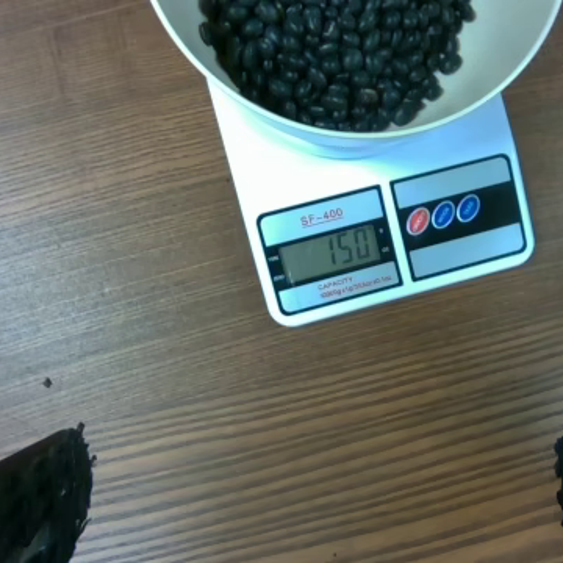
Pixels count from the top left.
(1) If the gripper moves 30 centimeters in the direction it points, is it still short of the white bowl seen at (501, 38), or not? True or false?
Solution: false
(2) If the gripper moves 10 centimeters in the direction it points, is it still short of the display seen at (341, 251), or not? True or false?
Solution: true
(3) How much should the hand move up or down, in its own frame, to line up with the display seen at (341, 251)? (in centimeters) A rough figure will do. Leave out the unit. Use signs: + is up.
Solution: -3
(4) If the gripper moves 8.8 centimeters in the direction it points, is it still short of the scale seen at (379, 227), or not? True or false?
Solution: true
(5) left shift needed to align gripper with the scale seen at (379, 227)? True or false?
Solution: false
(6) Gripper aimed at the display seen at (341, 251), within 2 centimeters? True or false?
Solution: false
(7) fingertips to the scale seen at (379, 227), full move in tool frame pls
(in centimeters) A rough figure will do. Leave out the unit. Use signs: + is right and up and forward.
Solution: (2, -2, 19)
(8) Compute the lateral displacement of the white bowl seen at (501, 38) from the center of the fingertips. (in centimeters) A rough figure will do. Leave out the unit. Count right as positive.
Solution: 7
